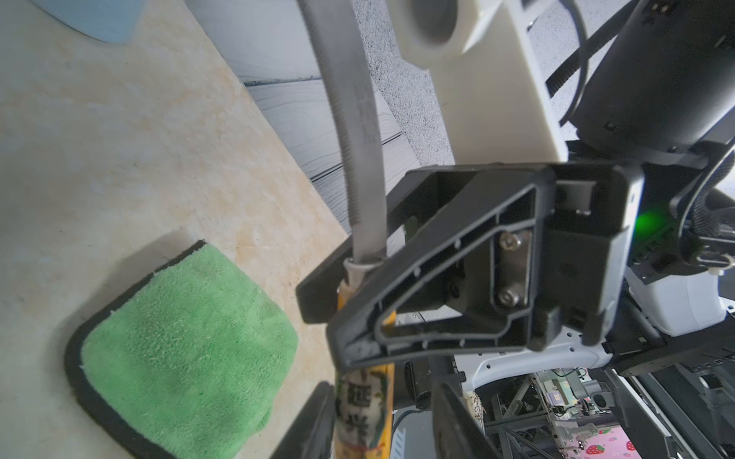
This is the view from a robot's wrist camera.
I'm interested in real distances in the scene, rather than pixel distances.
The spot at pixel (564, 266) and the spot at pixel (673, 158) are 8.8 cm apart.
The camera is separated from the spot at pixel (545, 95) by 8.9 cm.
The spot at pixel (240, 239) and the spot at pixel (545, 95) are 34.3 cm apart.
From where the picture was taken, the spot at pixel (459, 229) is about 8.0 cm away.
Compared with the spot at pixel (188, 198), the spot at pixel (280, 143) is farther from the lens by 21.0 cm.
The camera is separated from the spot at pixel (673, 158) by 11.9 cm.
